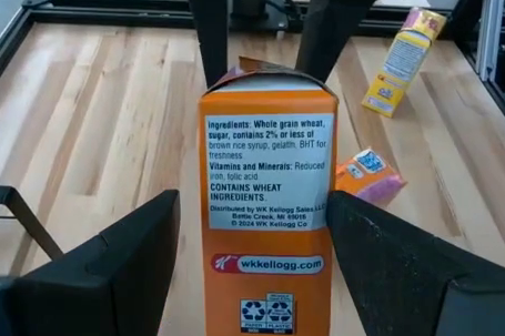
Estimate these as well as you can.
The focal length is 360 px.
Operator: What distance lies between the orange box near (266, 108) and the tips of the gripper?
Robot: 1.2 in
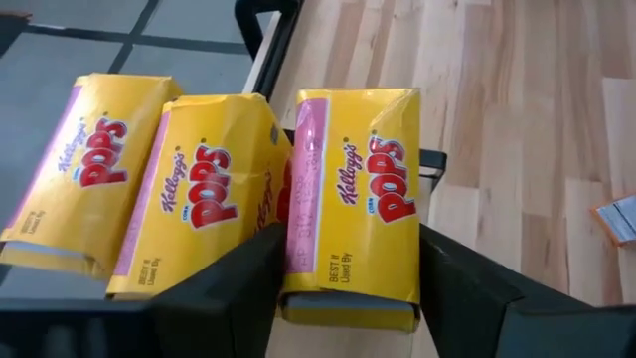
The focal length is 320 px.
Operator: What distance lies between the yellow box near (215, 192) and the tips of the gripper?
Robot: 1.8 in
